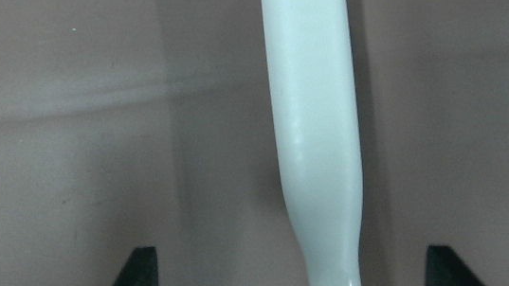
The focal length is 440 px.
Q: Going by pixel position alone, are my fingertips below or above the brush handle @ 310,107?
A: below
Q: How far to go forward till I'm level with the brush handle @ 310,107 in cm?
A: about 4.4 cm
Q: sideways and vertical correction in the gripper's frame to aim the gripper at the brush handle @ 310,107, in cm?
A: 0.9 cm right / 4.9 cm up
